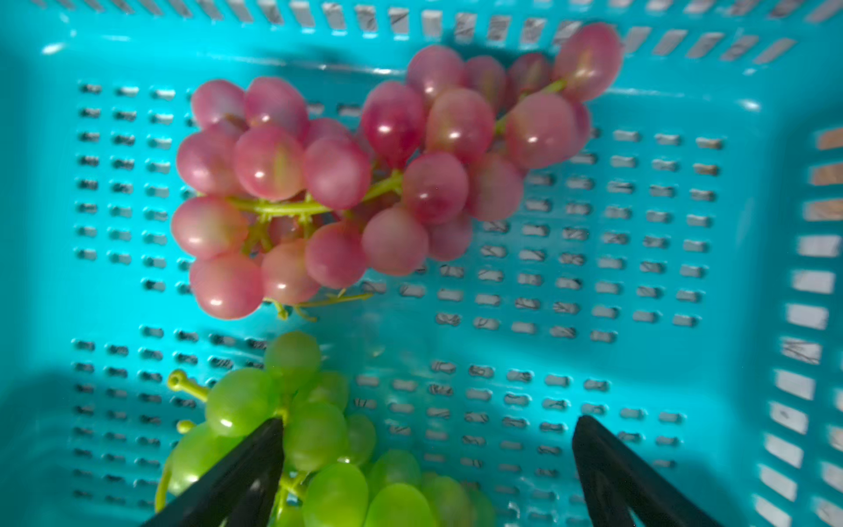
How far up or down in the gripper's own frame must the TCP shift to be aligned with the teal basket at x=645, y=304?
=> 2.4 centimetres up
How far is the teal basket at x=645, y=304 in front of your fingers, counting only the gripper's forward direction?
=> 3.5 centimetres
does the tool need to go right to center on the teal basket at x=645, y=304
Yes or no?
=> yes
